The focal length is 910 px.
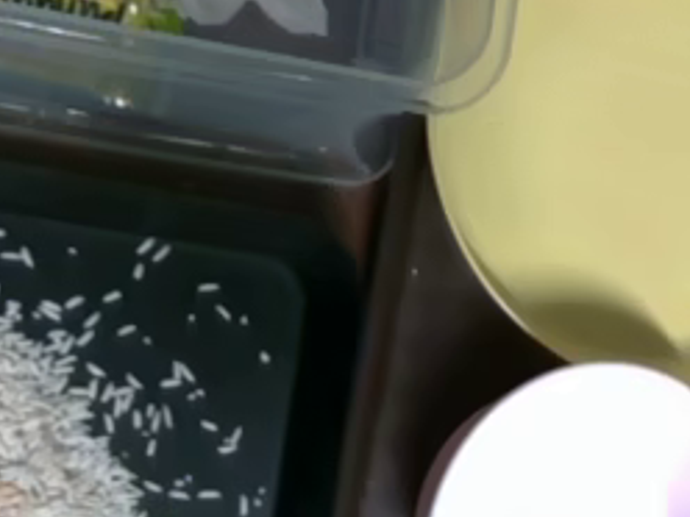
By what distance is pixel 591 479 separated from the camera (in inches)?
12.31

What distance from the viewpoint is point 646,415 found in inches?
11.70

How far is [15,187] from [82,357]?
0.056m

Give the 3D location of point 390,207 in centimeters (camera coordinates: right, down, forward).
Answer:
(1.6, -1.8, 31.4)

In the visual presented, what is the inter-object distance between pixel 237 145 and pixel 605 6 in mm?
151

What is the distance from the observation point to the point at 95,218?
289 millimetres

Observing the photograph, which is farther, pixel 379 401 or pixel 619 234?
pixel 619 234

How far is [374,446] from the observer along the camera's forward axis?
0.307m

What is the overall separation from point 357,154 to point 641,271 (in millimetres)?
116

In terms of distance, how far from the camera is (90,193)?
0.931ft

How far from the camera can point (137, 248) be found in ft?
0.963

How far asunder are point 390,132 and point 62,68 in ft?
0.356

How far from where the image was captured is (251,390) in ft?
0.981

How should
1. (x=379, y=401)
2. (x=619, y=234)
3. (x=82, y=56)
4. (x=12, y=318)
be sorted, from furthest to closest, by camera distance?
(x=619, y=234) > (x=379, y=401) > (x=12, y=318) > (x=82, y=56)

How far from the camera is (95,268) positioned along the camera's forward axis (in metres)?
0.290

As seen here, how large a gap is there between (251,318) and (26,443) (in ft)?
0.261

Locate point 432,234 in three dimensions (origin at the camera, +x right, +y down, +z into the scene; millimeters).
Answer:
(31, -8, 320)

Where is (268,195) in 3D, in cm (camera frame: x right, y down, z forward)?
(-2.5, -2.1, 30.0)

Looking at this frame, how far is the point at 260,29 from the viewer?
298mm

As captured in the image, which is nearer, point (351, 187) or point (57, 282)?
point (57, 282)

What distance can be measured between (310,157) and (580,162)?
0.334 ft

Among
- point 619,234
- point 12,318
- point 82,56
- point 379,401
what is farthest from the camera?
point 619,234

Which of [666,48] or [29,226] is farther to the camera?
[666,48]
